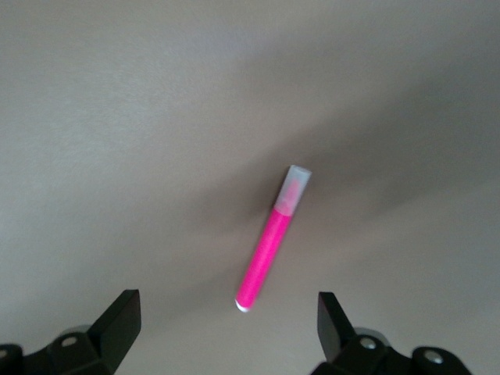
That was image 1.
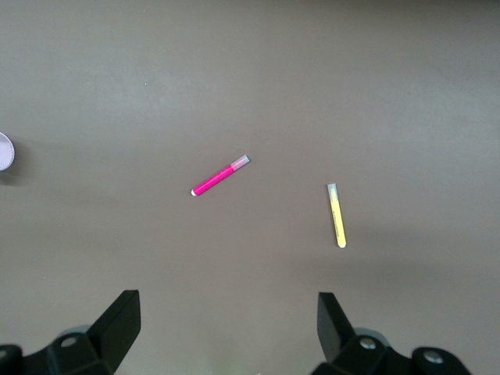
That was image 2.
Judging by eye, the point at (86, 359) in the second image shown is 98 millimetres from the camera.
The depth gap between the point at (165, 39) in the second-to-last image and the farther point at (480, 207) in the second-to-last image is 43 millimetres.
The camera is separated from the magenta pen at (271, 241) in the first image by 235 millimetres.
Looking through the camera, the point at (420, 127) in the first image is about 216 millimetres away.
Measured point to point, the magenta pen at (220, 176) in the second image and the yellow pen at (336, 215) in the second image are 246 millimetres apart.
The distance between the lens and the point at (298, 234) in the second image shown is 620 millimetres.
